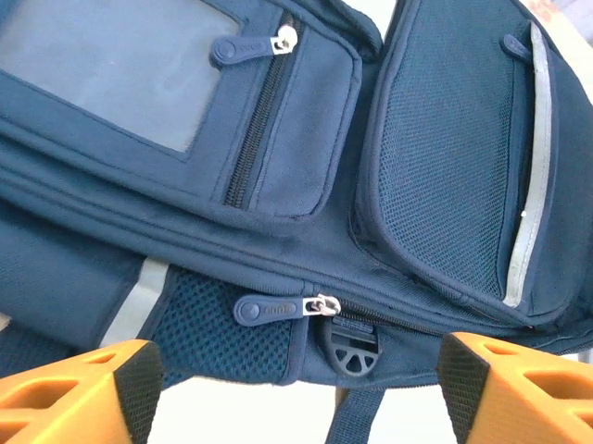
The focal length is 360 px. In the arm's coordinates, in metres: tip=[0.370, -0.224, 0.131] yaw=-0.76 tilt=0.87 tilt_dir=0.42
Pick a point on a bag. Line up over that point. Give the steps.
Bag: at (283, 196)
Where the gripper would land: (238, 348)
Error right in the image ≈ 0.014 m
Error up in the image ≈ 0.063 m
Image right, in the arm's axes = (cos(yaw), sin(yaw)) = (cos(-0.76), sin(-0.76)) = (0.725, -0.689)
Image up, in the arm's axes = (-sin(yaw), cos(yaw)) = (0.689, 0.725)
Move = error right × image right + error up × image up = 0.014 × (0.725, -0.689) + 0.063 × (0.689, 0.725) = (0.054, 0.036) m
New position = tip + move = (0.370, -0.224) + (0.054, 0.036) = (0.424, -0.188) m
Distance to move = √(0.054² + 0.036²) = 0.065 m
Lined up to begin with (within 0.02 m)? 0.065 ≥ 0.02, so no
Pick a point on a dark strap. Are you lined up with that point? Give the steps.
Dark strap: at (357, 411)
Where the gripper would land: (238, 348)
Error right in the image ≈ 0.088 m
Error up in the image ≈ -0.035 m
Image right, in the arm's axes = (cos(yaw), sin(yaw)) = (cos(-0.76), sin(-0.76)) = (0.725, -0.689)
Image up, in the arm's axes = (-sin(yaw), cos(yaw)) = (0.689, 0.725)
Move = error right × image right + error up × image up = 0.088 × (0.725, -0.689) + (-0.035) × (0.689, 0.725) = (0.040, -0.086) m
New position = tip + move = (0.370, -0.224) + (0.040, -0.086) = (0.410, -0.310) m
Distance to move = √(0.040² + (-0.086)²) = 0.095 m
Lined up (within 0.02 m)? 0.095 ≥ 0.02, so no
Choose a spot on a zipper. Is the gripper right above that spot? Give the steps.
Zipper: at (287, 39)
Where the gripper would land: (238, 348)
Error right in the image ≈ 0.012 m
Error up in the image ≈ 0.143 m
Image right, in the arm's axes = (cos(yaw), sin(yaw)) = (cos(-0.76), sin(-0.76)) = (0.725, -0.689)
Image up, in the arm's axes = (-sin(yaw), cos(yaw)) = (0.689, 0.725)
Move = error right × image right + error up × image up = 0.012 × (0.725, -0.689) + 0.143 × (0.689, 0.725) = (0.107, 0.095) m
New position = tip + move = (0.370, -0.224) + (0.107, 0.095) = (0.477, -0.129) m
Distance to move = √(0.107² + 0.095²) = 0.143 m
Lined up (within 0.02 m)? 0.143 ≥ 0.02, so no
